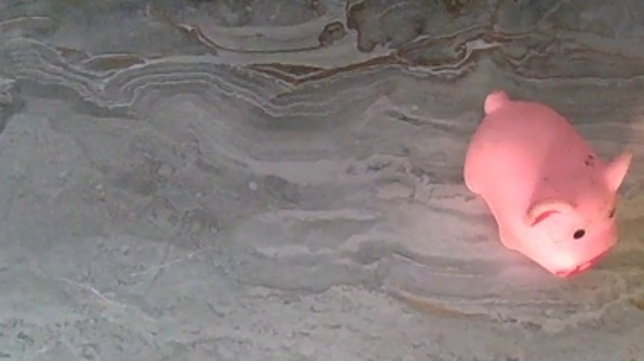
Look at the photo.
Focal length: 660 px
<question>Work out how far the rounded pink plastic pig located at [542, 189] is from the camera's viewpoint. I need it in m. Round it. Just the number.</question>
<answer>0.16</answer>
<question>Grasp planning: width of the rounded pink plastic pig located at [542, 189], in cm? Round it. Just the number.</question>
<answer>4</answer>
